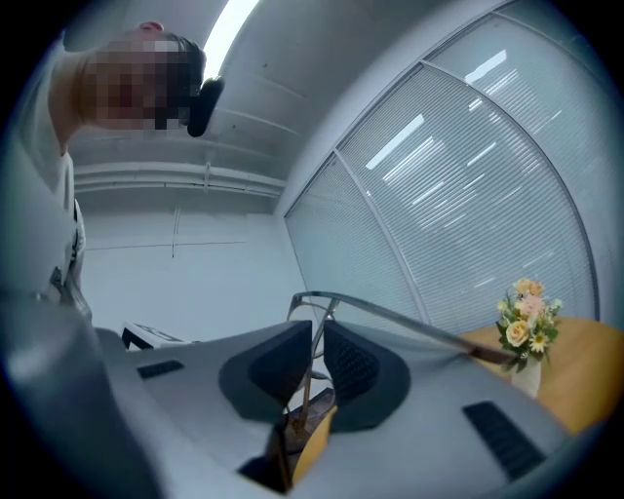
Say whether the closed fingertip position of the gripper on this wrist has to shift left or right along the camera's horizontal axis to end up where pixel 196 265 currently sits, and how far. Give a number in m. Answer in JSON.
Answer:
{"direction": "left", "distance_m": 1.212}

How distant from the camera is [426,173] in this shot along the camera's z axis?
2.239 feet

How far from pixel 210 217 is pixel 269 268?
38.76 inches

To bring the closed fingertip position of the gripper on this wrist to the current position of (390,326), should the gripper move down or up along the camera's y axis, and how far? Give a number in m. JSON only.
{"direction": "down", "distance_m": 0.503}

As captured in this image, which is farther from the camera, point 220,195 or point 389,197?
point 220,195

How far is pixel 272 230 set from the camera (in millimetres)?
1958

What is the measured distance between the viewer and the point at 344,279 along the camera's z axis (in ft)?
3.956

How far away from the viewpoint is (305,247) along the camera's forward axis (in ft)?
5.159

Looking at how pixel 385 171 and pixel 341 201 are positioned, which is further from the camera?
pixel 341 201

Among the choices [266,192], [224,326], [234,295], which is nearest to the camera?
[224,326]

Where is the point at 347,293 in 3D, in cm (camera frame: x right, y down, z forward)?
(27.0, 38.8, 118.6)

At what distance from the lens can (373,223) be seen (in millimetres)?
988

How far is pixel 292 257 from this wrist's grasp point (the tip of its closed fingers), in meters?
1.661

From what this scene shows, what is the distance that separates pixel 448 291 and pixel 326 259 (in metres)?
0.970

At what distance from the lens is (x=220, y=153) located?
1715 millimetres

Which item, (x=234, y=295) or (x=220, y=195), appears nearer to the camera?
(x=234, y=295)

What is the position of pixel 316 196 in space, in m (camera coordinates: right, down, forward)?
(0.011, -0.507, 1.412)

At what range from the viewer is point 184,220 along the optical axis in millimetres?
1380

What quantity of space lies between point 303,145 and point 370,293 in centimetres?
167.9

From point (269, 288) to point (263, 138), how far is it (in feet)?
6.999

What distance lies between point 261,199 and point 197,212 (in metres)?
0.947

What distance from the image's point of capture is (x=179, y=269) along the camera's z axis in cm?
115.6

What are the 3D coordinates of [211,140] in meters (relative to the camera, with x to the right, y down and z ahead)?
(-1.410, -1.446, 1.483)

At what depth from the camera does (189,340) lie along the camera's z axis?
933mm

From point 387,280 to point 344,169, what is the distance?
3.075 feet

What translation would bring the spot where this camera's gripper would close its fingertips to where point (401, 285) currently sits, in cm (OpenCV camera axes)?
(56.2, 19.0, 75.2)

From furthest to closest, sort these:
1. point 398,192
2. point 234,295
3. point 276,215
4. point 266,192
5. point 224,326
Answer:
point 276,215 → point 266,192 → point 234,295 → point 224,326 → point 398,192
